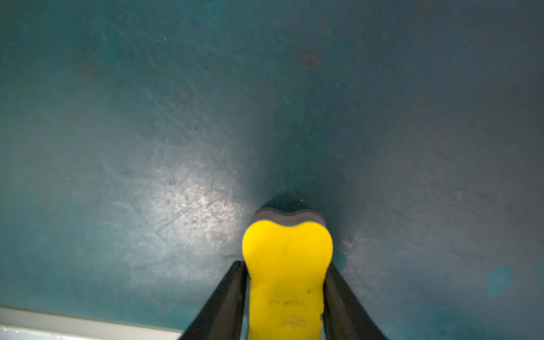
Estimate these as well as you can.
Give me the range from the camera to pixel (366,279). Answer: The camera is 10.2 centimeters from pixel (366,279).
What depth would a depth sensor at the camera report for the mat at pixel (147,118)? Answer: Looks like 9.2 centimeters.
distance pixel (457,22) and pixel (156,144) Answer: Approximately 14.8 centimeters.
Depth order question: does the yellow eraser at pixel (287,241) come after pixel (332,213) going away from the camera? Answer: No.
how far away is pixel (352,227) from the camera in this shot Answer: Roughly 9.7 centimeters.
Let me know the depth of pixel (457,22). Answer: Roughly 8.4 centimeters from the viewpoint.
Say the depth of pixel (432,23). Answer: The depth is 8.5 centimeters.
